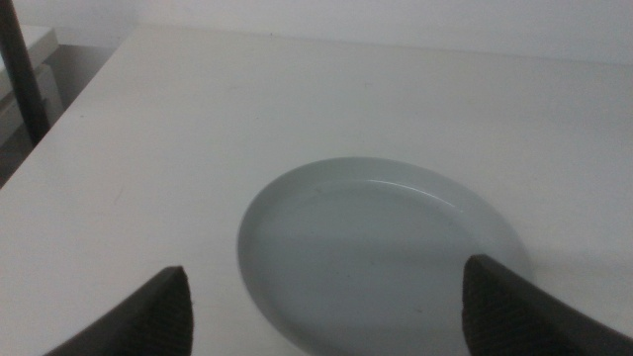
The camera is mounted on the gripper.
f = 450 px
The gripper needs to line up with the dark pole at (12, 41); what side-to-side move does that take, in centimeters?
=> left: 25 centimeters
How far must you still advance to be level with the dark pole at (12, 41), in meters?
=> 0.28 meters
